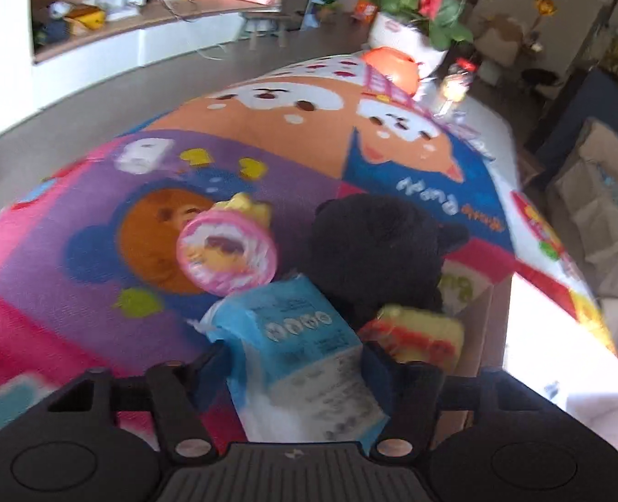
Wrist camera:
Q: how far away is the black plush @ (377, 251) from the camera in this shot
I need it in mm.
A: About 173 mm from the camera.
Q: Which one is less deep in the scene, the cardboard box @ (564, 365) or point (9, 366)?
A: Point (9, 366), I think.
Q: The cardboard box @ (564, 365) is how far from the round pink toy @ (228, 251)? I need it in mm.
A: Around 247 mm.
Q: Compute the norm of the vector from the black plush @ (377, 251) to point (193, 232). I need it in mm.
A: Looks like 97 mm.
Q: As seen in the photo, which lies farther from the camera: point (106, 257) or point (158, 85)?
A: Point (158, 85), I'd say.
